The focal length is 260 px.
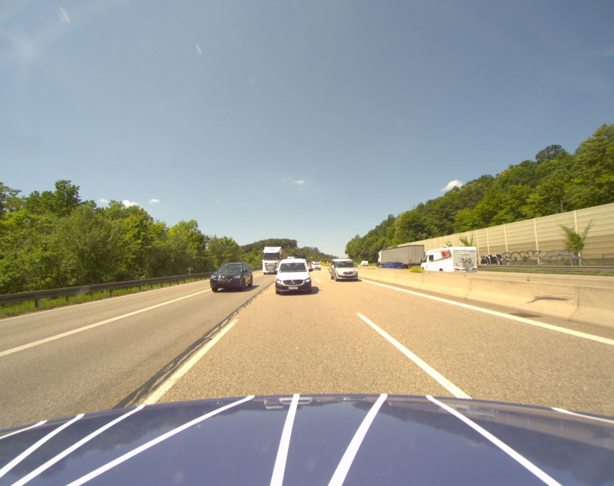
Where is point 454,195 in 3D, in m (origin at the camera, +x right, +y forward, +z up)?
(44.15, 81.70, 14.00)

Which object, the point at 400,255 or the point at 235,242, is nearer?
the point at 400,255

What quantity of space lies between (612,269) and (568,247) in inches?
210

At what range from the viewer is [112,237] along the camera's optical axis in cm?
1883

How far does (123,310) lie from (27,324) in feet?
8.39

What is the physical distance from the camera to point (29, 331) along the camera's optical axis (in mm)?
6571

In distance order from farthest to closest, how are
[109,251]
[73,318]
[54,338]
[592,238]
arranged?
[592,238] → [109,251] → [73,318] → [54,338]

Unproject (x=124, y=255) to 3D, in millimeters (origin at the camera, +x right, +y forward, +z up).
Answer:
(-16087, 21982, -1110)

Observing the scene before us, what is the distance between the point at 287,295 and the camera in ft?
42.8

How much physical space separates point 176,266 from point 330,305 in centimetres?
3232

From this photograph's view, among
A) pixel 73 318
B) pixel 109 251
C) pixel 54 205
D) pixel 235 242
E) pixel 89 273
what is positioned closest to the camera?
pixel 73 318

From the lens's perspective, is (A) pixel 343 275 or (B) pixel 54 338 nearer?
(B) pixel 54 338

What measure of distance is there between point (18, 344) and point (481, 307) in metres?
12.6

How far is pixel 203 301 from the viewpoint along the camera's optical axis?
11.2 m

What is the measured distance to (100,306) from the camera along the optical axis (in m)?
10.5

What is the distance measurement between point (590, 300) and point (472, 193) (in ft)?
258

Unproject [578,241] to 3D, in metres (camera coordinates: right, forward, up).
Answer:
(25.42, 25.48, -0.02)

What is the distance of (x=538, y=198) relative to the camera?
38.5 metres

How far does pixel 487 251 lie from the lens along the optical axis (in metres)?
21.7

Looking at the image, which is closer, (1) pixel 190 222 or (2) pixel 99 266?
(2) pixel 99 266

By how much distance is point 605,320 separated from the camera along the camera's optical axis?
17.6ft

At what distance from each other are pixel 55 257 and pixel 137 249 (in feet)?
19.1

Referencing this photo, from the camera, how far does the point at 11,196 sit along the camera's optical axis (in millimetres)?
40088
